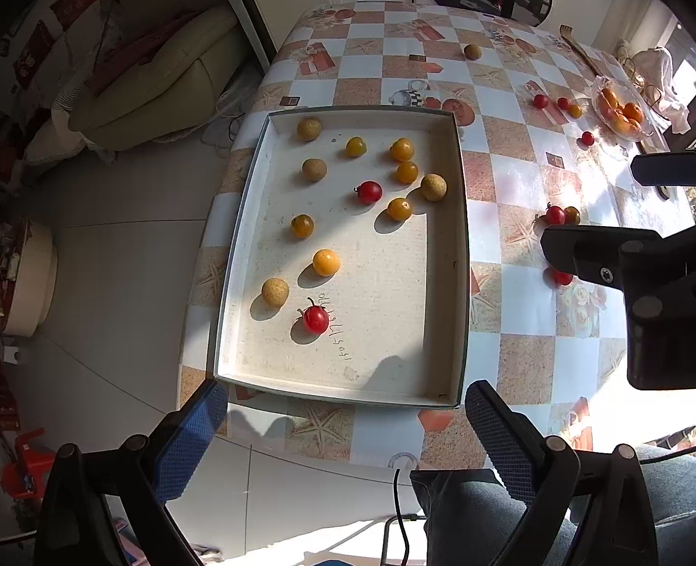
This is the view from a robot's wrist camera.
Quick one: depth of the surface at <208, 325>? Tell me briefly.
Looks like 0.272 metres.
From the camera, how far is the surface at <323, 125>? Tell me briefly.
Close to 0.301 metres.
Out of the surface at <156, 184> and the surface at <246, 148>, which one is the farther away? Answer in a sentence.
The surface at <156, 184> is more distant.
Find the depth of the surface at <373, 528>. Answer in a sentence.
It's 0.653 metres away.
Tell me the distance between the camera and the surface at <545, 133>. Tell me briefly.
Roughly 0.274 metres from the viewpoint.
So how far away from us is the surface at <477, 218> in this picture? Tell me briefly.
Somewhere near 0.262 metres.
